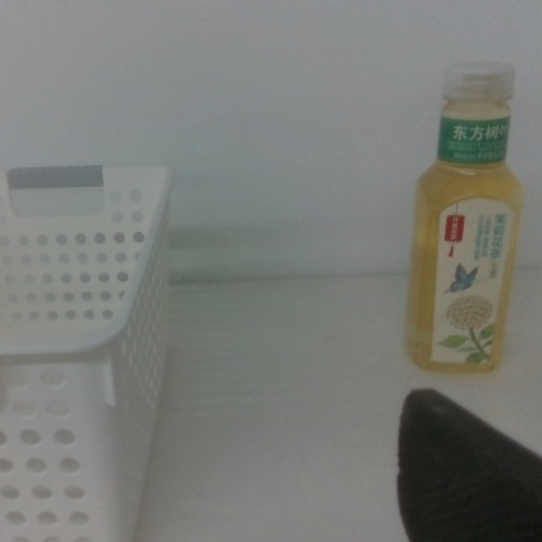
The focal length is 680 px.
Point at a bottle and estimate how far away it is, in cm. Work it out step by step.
Pixel: (468, 187)
Edge pixels: (455, 370), (479, 64)
Span in the image = √((479 - 455)² + (370 - 64)²) = 307 px
Real span ≈ 20.4 cm
Distance = focal length × real span / span in the image = 680 × 20.4 / 307 = 45.2 cm
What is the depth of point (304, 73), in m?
0.56
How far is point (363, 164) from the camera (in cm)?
59.8
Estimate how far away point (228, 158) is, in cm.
59.9
